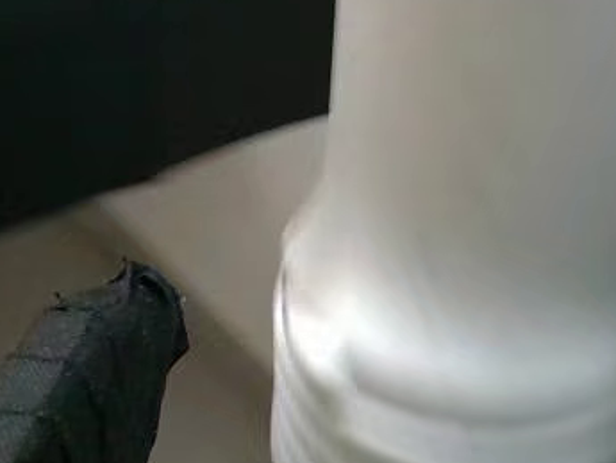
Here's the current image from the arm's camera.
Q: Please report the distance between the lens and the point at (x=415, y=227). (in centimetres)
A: Around 6.7 centimetres.
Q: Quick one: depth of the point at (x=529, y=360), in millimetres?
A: That's 68 millimetres.
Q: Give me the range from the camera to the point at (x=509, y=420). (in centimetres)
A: Roughly 6.9 centimetres.
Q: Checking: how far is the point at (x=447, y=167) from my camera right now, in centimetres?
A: Estimated at 6.3 centimetres.
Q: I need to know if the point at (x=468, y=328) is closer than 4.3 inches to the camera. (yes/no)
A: Yes.
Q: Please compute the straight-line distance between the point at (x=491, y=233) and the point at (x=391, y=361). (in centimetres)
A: The distance is about 1.7 centimetres.
